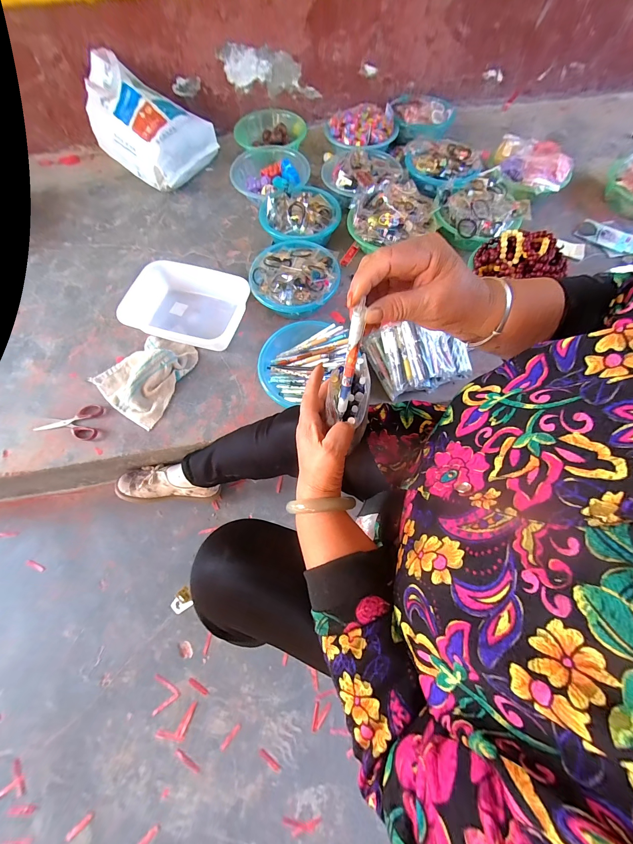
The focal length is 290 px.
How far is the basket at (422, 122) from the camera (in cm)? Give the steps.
Opposite edges: (391, 109), (455, 109)
True span parallel to the image plane ≈ 22.0 cm
Span in pixels = 455 - 391 = 64 px
Depth = focal length * true span / span in pixels = 290 * 22.0 / 64 = 99.7 cm
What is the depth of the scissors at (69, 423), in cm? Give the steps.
Opposite edges: (35, 427), (95, 438)
True span parallel to the image plane ≈ 14.2 cm
Span in pixels = sqrt((95 - 35)^2 + (438 - 427)^2) = 61 px
Depth = focal length * true span / span in pixels = 290 * 14.2 / 61 = 67.5 cm
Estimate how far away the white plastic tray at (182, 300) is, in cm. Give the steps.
Opposite edges: (129, 289), (242, 318)
True span parallel to the image plane ≈ 29.5 cm
Span in pixels = sqrt((242 - 129)^2 + (318 - 289)^2) = 117 px
Depth = focal length * true span / span in pixels = 290 * 29.5 / 117 = 73.1 cm
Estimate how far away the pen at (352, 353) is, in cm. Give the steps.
Opposite edges: (361, 300), (342, 420)
True span parallel to the image plane ≈ 11.6 cm
Span in pixels = sqrt((361 - 342)^2 + (420 - 300)^2) = 121 px
Depth = focal length * true span / span in pixels = 290 * 11.6 / 121 = 27.8 cm
